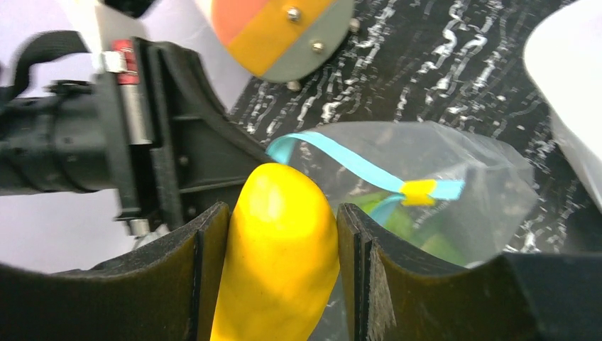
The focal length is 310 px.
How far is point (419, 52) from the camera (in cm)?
48.1
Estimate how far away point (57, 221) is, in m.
0.605
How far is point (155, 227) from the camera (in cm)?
16.2
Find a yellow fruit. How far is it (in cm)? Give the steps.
Location: (281, 263)
Opposite edges: (226, 249), (339, 268)
Size in pixels = sqrt((339 - 226)^2 + (268 - 249)^2) = 115 px
Physical size ≈ 5.1 cm
Depth = focal length * physical size / size in pixels = 310 * 5.1 / 115 = 13.7 cm
